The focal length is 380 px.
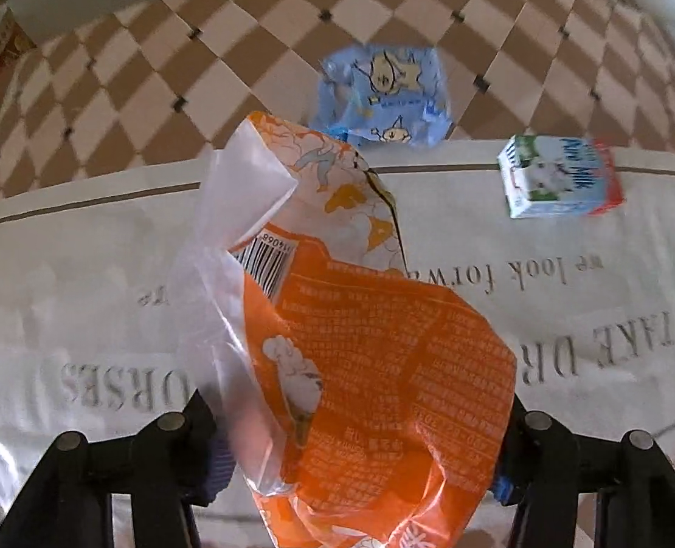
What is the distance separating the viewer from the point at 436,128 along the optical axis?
229mm

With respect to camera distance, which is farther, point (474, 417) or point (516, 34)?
point (516, 34)

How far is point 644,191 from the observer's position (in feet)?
0.757

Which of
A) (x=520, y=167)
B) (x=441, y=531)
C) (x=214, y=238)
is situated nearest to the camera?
(x=441, y=531)

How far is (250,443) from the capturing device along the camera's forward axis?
8.2cm

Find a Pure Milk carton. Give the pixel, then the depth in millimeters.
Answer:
(560,178), 204 millimeters

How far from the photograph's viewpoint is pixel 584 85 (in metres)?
0.247

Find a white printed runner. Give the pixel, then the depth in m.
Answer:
(64, 300), 0.233 m

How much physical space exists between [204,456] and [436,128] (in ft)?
0.748

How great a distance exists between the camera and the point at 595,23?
10.43 inches

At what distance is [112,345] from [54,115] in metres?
0.232

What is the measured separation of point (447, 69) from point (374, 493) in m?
0.282

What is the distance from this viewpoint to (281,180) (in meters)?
0.089

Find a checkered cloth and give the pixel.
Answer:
(253, 39)

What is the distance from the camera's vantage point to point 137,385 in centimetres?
22.4

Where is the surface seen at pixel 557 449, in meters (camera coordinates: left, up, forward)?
(-0.048, -0.040, 0.066)

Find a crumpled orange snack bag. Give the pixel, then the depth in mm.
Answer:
[368,367], 79 mm

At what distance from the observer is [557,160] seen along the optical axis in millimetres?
205

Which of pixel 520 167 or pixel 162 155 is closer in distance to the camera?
pixel 520 167

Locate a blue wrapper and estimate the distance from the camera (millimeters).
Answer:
[384, 96], 223 millimeters

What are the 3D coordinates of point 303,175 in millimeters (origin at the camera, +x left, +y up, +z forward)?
(9, 25, 94)

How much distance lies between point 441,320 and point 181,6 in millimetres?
376
